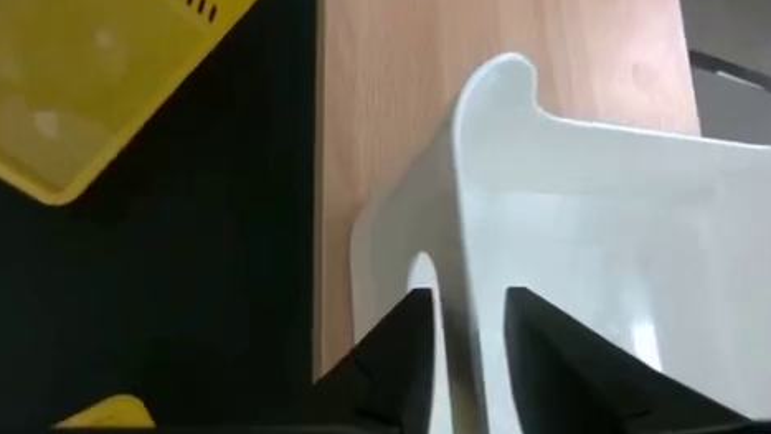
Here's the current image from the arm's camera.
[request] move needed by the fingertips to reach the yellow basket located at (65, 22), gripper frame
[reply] 0.202 meters to the left, then 0.059 meters up, then 0.204 meters forward
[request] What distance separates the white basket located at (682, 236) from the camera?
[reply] 0.236 meters
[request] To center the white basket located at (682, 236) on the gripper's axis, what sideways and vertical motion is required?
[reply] 0.100 meters to the right, then 0.031 meters down
